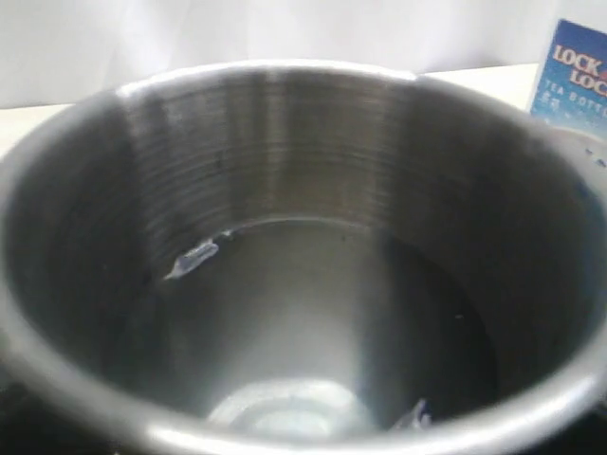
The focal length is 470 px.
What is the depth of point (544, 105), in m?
0.172
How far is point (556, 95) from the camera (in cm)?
16.6
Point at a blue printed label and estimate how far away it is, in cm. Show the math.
Position in the image: (574, 80)
Edges: (566, 126), (596, 30)
Apparent span = sqrt((596 - 566)^2 + (126 - 30)^2) = 101 px
Physical span ≈ 3.2 cm
Depth = focal length * physical span / apparent span = 470 * 3.2 / 101 = 14.9 cm
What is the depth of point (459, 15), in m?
0.419
